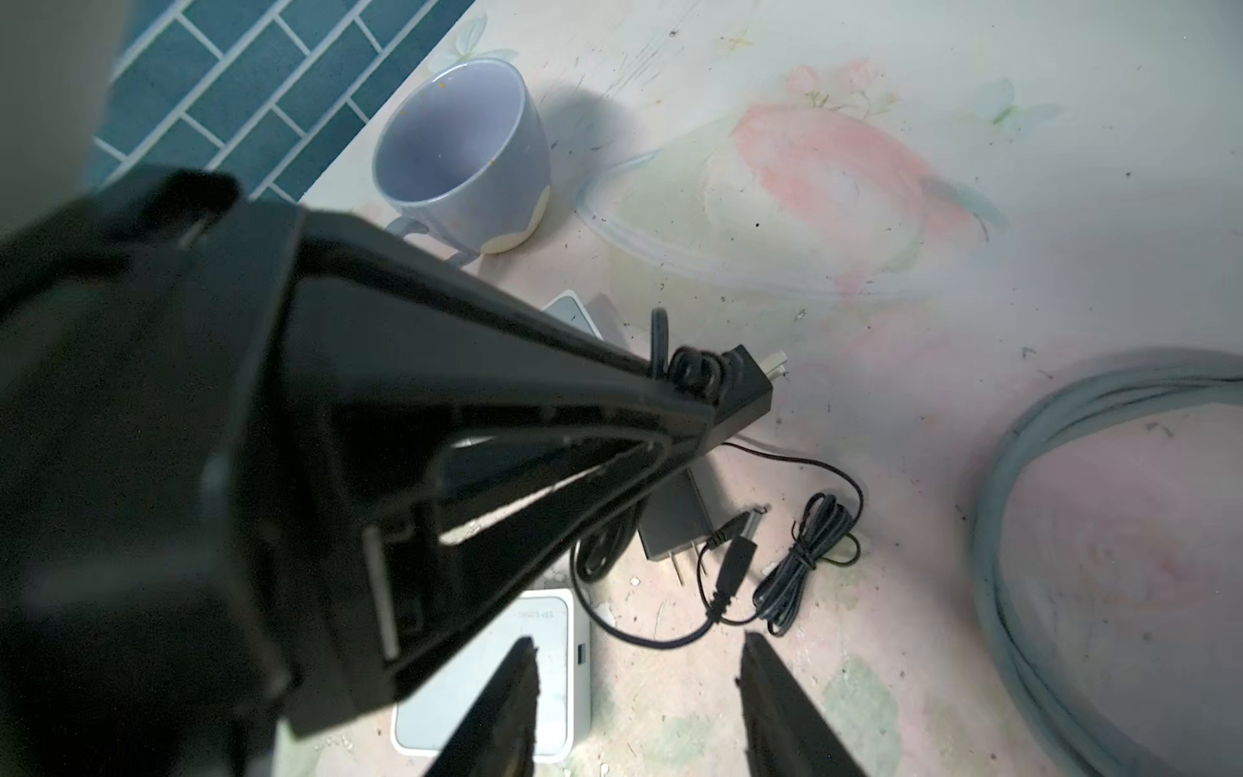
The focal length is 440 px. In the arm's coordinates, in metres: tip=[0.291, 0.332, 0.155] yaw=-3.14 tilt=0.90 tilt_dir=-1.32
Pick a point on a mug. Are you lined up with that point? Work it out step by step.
Mug: at (455, 206)
Where the gripper would land if lowered straight down: (711, 625)
Error right in the image ~ -0.133 m
Error up in the image ~ 0.225 m
Image right, in the arm's axes = (cos(yaw), sin(yaw)) = (cos(-3.14), sin(-3.14)) = (-1.000, -0.002)
Image up, in the arm's axes = (-sin(yaw), cos(yaw)) = (0.002, -1.000)
Move = error right * image right + error up * image up = -0.133 * (-1.000, -0.002) + 0.225 * (0.002, -1.000) = (0.133, -0.225) m
Target = tip + move = (0.291, 0.332) + (0.133, -0.225) = (0.424, 0.107) m
Distance to move = sqrt(0.133**2 + (-0.225)**2) = 0.261 m
Lined up (within 0.02 m)? 0.261 >= 0.02, so no
